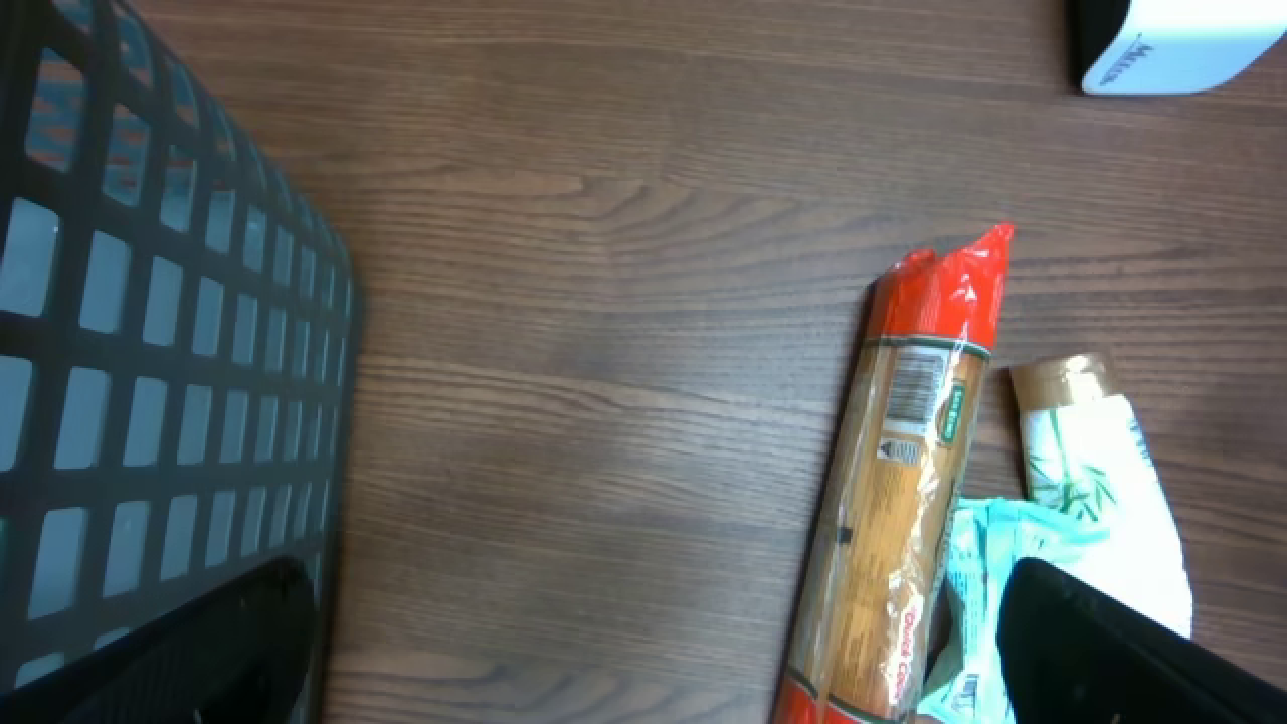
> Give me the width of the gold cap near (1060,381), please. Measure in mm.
Just about 25 mm.
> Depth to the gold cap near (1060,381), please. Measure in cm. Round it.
That's 34 cm.
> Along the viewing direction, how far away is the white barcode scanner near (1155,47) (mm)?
I'd estimate 356 mm.
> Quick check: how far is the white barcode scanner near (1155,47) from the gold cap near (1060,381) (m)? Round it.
Roughly 0.19 m in a straight line.
